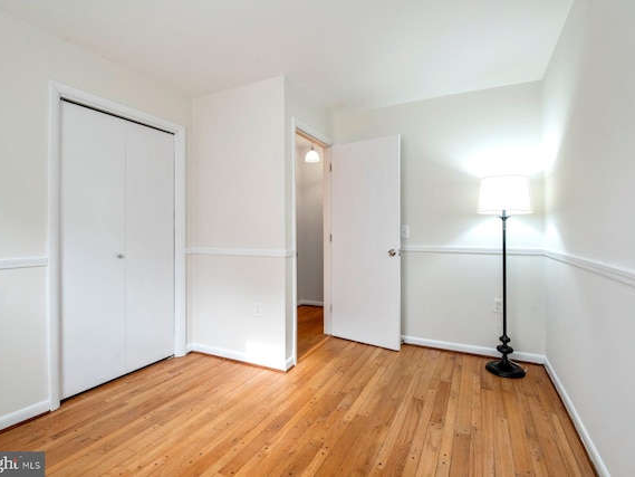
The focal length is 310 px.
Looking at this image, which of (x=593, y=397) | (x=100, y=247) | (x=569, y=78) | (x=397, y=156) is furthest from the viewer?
(x=397, y=156)

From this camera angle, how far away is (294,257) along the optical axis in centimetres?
273

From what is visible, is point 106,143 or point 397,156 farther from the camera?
point 397,156

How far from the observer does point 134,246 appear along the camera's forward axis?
100 inches

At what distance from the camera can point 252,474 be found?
4.80 feet

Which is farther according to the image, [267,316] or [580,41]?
[267,316]

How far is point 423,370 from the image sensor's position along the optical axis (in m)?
2.53

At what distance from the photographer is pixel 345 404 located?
6.71 feet

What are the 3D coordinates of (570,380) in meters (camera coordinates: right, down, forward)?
(1.53, 0.86, 1.86)

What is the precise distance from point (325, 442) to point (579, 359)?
1.48 meters

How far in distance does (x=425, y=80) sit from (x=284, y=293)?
85.2 inches

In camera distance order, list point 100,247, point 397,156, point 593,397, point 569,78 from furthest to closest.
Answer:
1. point 397,156
2. point 100,247
3. point 569,78
4. point 593,397

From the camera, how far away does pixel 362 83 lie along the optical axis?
2722 millimetres

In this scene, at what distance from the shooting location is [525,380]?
2326 mm

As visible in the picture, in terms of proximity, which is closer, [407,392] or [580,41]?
[580,41]

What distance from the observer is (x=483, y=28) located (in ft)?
6.45

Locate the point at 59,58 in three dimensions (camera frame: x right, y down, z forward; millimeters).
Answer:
(-1677, -1170, 2075)

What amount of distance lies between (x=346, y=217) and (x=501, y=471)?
2293mm

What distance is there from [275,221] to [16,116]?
1.70 metres

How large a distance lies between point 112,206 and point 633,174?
2991 millimetres

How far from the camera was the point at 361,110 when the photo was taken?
10.8ft

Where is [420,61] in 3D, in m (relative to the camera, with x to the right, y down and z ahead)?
(0.78, -1.34, 2.36)

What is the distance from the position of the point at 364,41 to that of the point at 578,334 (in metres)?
2.23
